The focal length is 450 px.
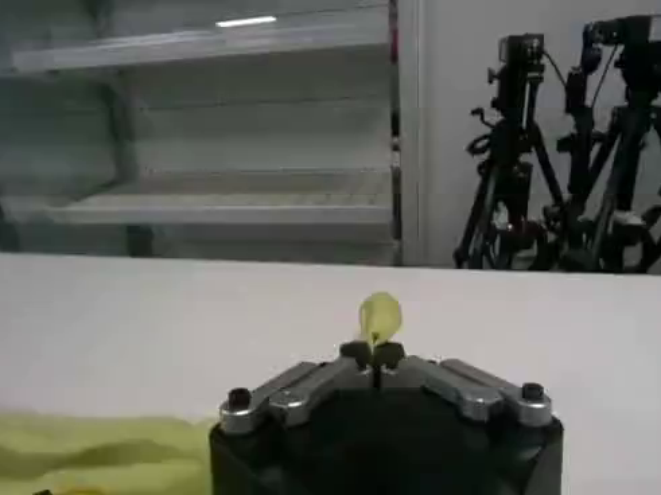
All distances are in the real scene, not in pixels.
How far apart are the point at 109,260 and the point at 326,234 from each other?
2.700 feet

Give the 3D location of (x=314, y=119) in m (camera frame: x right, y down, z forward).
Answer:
(-0.044, -0.370, 1.301)

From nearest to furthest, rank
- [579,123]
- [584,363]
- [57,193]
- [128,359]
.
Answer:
[584,363] → [128,359] → [579,123] → [57,193]

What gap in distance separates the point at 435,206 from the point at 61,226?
1.094m

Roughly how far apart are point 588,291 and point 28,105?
1.313 m

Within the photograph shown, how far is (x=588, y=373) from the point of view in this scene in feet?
1.005

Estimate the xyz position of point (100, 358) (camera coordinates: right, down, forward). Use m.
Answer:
(-0.194, 0.094, 0.388)

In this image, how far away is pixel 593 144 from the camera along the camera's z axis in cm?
92.6

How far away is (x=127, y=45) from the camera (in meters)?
0.989

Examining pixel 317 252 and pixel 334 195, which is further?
pixel 317 252

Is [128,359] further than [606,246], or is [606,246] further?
[606,246]

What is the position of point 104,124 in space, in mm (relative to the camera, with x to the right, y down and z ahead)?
(-690, -376, 1414)

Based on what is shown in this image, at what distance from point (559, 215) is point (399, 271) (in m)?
0.653

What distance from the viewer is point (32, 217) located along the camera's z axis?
1173 millimetres

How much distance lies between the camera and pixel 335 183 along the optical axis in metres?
1.189

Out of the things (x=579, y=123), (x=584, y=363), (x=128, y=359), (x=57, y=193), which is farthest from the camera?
(x=57, y=193)

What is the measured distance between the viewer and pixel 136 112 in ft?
4.738

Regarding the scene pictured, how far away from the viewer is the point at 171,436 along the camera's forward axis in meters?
0.273

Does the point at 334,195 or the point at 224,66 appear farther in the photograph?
the point at 224,66

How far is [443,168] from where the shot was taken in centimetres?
140.2

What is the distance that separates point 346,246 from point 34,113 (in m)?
0.889

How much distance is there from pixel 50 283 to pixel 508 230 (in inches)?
32.40

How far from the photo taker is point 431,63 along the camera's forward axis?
1325 mm
